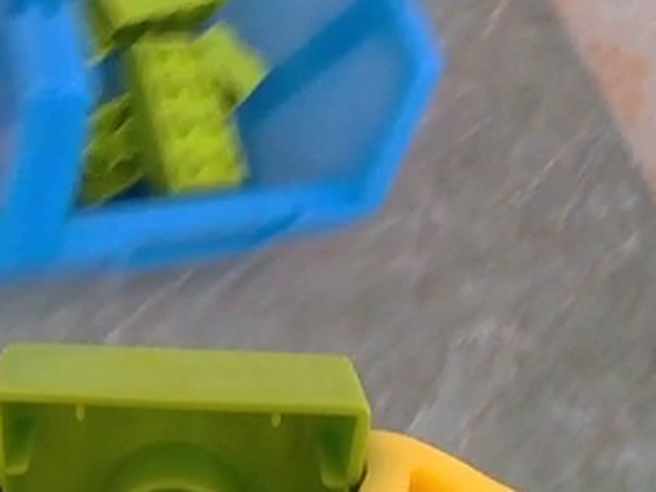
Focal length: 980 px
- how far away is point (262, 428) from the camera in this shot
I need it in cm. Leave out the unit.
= 8
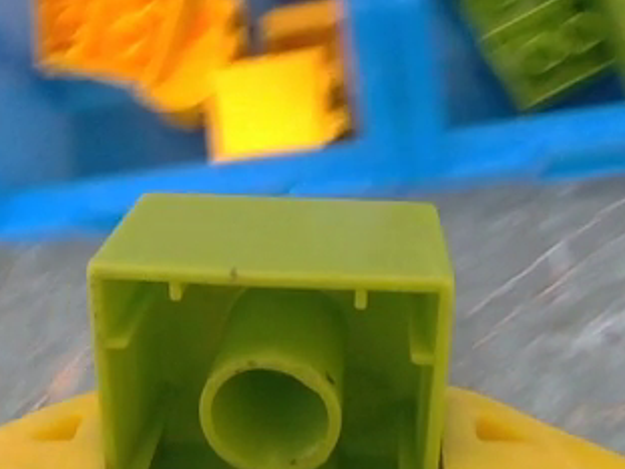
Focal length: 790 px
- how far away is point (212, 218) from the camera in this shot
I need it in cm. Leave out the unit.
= 8
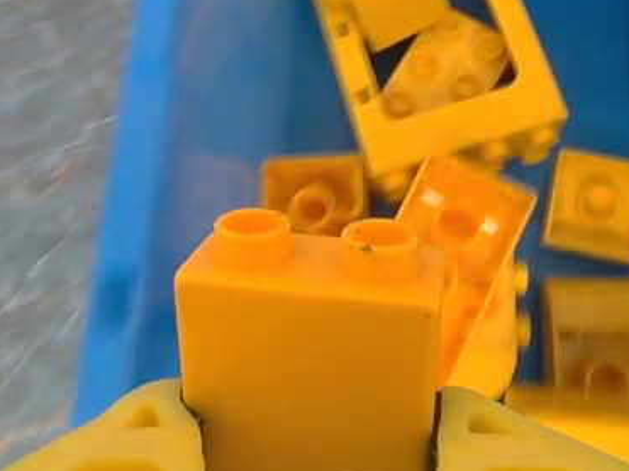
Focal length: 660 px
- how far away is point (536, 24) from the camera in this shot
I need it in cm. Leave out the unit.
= 24
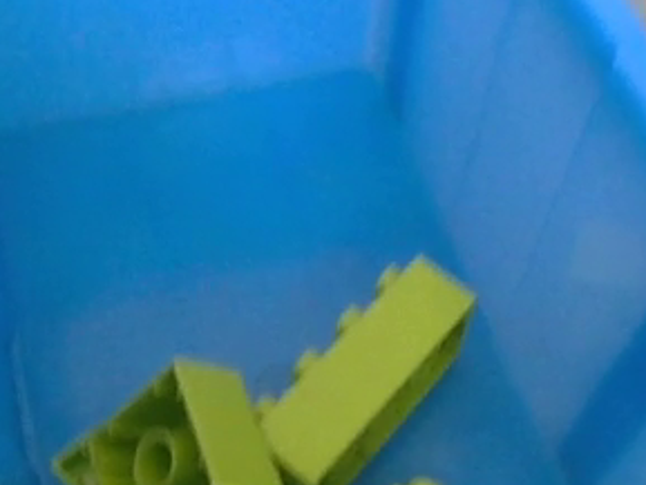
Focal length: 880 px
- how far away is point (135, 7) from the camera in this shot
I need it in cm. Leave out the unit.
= 26
